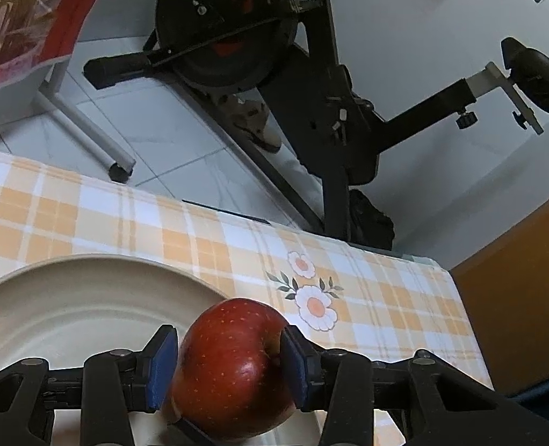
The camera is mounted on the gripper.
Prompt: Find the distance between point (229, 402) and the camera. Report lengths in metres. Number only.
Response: 0.13

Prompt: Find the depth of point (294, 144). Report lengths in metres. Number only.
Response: 1.12

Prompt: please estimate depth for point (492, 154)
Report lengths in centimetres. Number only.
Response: 109

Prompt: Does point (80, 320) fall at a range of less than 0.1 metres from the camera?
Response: No

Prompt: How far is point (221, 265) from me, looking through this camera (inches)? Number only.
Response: 10

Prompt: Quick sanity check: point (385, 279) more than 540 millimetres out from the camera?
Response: No

